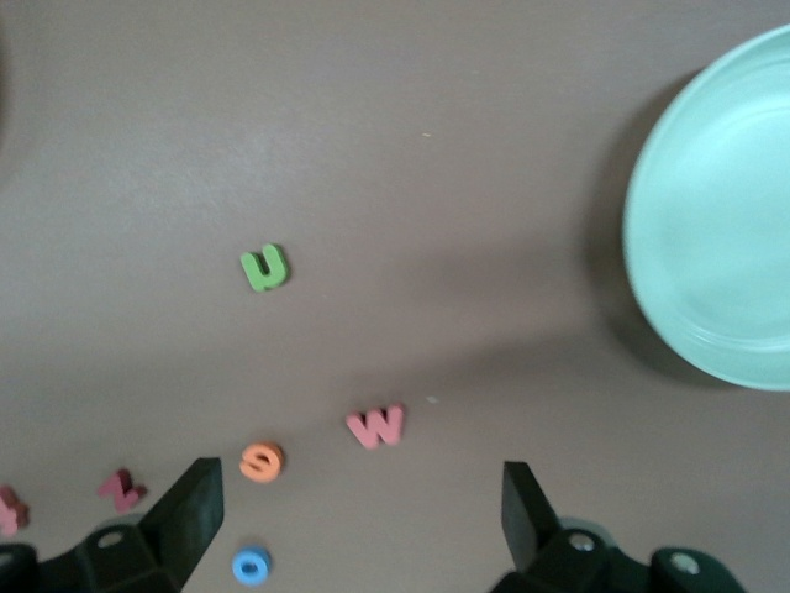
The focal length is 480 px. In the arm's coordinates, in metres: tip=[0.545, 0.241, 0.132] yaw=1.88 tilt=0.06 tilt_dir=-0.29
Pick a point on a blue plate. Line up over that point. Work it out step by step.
Blue plate: pixel (706, 225)
Going straight down, the gripper lands at: (386, 354)
Error right in the picture ≈ 0.190 m
Error up in the picture ≈ 0.080 m
Picture right, in the arm's axes = (cos(yaw), sin(yaw)) = (cos(1.88), sin(1.88)) = (-0.304, 0.953)
Picture up, in the arm's axes = (-sin(yaw), cos(yaw)) = (-0.953, -0.304)
Move = error right * picture right + error up * picture up = 0.190 * (-0.304, 0.953) + 0.080 * (-0.953, -0.304) = (-0.134, 0.157) m
Goal = tip + move = (0.545, 0.241) + (-0.134, 0.157) = (0.411, 0.398) m
Distance to move = sqrt((-0.134)^2 + 0.157^2) = 0.206 m
Lined up to begin with (within 0.02 m)? 0.206 >= 0.02, so no
